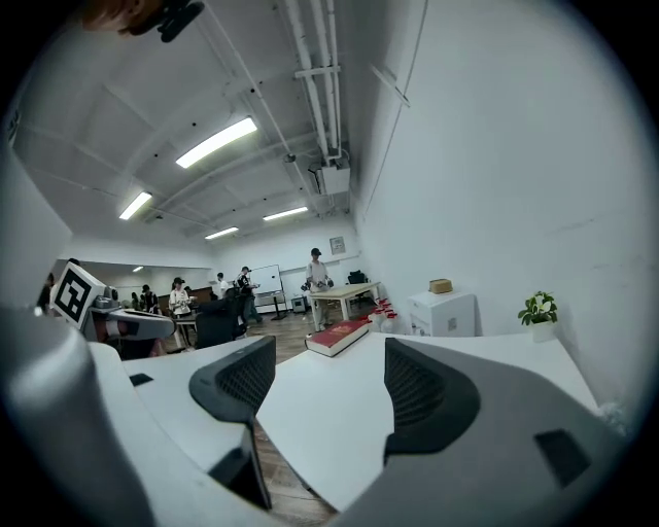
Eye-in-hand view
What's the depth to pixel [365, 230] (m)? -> I'd say 3.622 m.
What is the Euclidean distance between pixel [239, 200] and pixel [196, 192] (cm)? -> About 122.3 cm.
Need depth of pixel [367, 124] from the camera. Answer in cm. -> Looks like 158.3 cm.
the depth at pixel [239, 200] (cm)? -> Looks like 384.5 cm.
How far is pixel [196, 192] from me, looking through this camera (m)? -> Pixel [196, 192] sits about 2.762 m away.
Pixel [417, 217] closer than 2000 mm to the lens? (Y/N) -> Y.
